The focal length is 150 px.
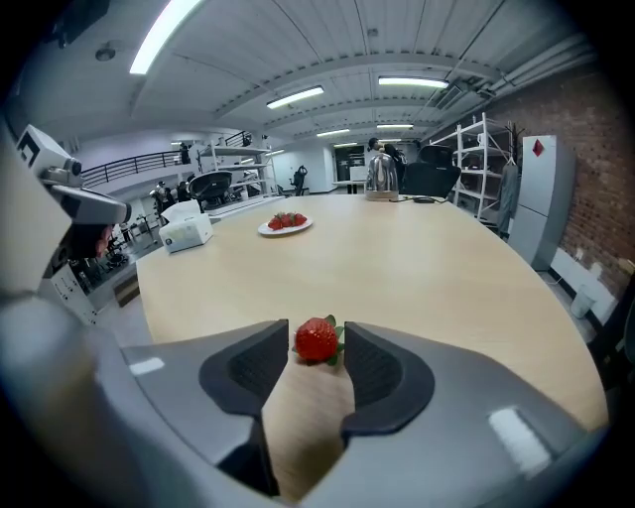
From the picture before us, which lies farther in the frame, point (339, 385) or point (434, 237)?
point (434, 237)

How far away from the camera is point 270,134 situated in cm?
419.8

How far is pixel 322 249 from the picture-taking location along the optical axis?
267 mm

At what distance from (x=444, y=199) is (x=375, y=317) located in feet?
2.673

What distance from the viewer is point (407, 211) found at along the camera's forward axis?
1.438 feet

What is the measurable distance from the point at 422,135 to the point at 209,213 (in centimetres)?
681.1

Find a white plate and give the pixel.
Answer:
[268, 230]

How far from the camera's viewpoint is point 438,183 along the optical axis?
96.7 cm

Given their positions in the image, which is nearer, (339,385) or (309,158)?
(339,385)

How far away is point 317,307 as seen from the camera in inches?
5.93

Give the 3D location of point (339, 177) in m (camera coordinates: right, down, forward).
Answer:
(0.817, -2.735, 5.390)

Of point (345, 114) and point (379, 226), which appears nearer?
point (379, 226)

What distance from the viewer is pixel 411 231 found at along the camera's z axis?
0.974 feet

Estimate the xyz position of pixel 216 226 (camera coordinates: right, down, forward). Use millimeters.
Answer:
(-422, -91, 551)

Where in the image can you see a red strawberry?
(316, 338)

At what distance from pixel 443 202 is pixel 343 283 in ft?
2.242

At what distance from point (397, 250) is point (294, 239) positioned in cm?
20.7

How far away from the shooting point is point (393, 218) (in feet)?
1.272

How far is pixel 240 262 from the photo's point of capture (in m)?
0.256
